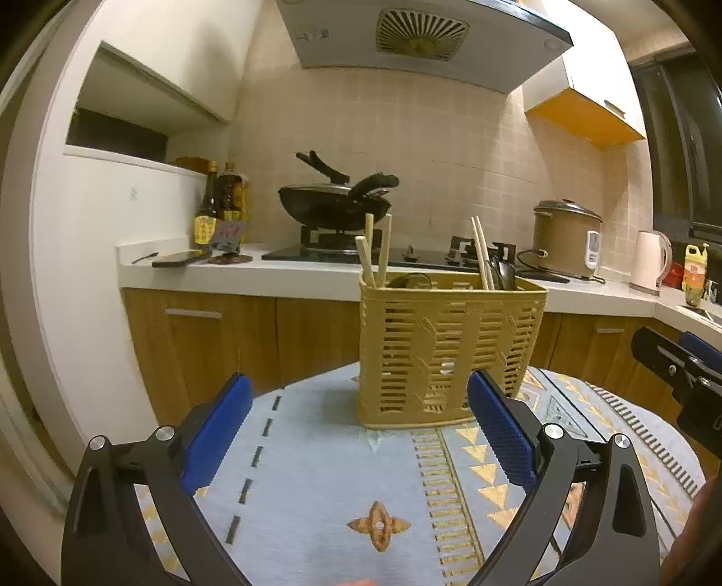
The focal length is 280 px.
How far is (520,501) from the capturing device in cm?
15.2

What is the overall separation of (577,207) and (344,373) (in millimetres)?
876

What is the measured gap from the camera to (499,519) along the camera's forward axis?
0.141 meters

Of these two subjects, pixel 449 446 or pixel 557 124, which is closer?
pixel 449 446

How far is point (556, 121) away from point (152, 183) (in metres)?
1.544

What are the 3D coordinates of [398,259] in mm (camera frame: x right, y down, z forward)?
(78, -83, 576)

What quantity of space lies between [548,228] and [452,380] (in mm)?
794

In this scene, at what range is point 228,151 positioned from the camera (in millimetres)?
902

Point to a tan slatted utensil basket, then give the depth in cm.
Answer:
(443, 350), 23.3 cm

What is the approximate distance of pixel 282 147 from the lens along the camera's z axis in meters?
0.924

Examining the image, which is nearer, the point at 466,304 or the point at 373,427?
the point at 466,304

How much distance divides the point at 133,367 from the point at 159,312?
7.68 inches

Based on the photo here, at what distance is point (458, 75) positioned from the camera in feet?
2.618

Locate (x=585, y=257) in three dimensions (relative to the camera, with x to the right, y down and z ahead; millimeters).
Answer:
(721, -133, 666)

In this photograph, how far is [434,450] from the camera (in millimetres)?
224

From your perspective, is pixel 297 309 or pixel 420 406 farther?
pixel 297 309

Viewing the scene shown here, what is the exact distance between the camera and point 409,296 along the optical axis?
0.215 meters

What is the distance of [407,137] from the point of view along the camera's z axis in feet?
3.018
